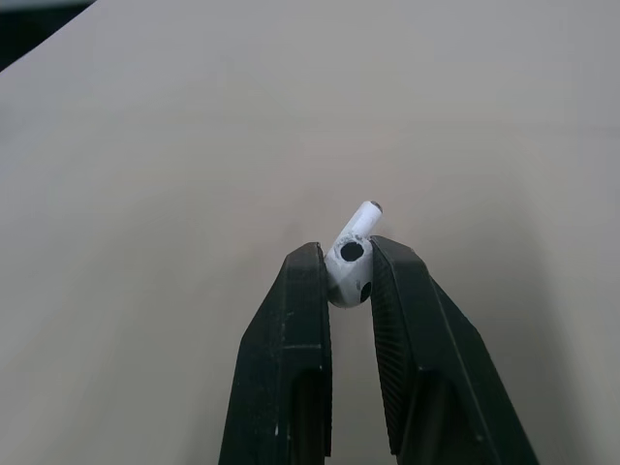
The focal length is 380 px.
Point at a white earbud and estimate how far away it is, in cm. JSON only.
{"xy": [349, 265], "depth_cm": 9.1}
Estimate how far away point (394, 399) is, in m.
0.067
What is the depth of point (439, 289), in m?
0.070
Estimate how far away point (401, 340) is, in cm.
6.4
